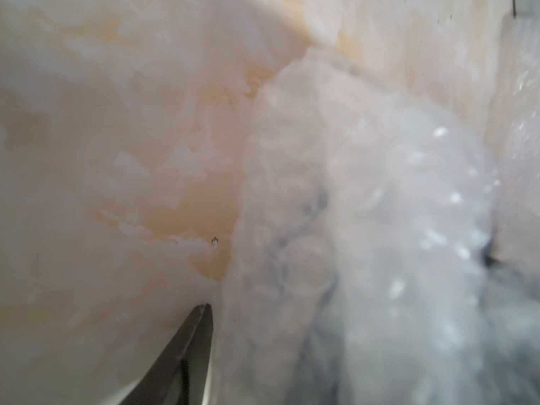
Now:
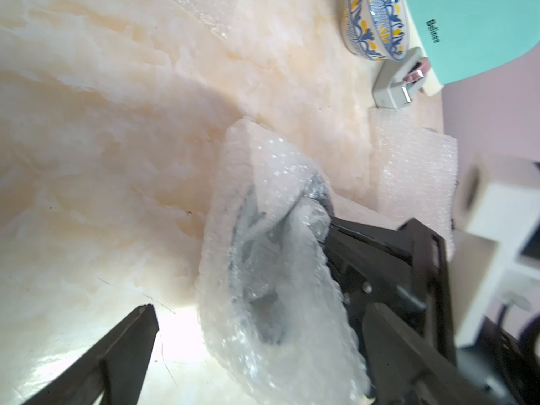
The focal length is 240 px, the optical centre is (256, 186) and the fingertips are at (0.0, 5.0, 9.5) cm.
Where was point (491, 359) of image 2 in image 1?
out of view
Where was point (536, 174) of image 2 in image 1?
out of view
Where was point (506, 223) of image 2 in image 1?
out of view
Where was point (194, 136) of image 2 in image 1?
[219, 88]
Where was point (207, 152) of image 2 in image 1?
[244, 119]
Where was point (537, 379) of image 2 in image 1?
out of view
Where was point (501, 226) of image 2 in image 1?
out of view
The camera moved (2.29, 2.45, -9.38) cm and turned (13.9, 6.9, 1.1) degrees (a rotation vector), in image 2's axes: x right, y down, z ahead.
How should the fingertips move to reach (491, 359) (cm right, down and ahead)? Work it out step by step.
Match in image 1: out of view, so can't triangulate
Estimated depth ~ 13.4 cm
Right of the camera ~ 13.2 cm
Down from the camera ~ 9.1 cm
From the fingertips = (right, down, depth) - fingertips = (13.2, 9.1, 13.4) - (0.0, 5.0, 9.5) = (13.2, 4.1, 3.9) cm
Between the fingers? no
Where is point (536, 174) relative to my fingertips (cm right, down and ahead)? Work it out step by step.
Match in image 1: out of view, so can't triangulate
Estimated depth ~ 9.8 cm
Right of the camera = (x - centre x) * depth / focal length = (536 - 256) * 9.8 / 240 = 11.4 cm
Down from the camera = (y - centre y) * depth / focal length = (174 - 186) * 9.8 / 240 = -0.5 cm
From the fingertips = (right, down, depth) - fingertips = (11.4, -0.5, 9.8) - (0.0, 5.0, 9.5) = (11.4, -5.5, 0.3) cm
Between the fingers? no
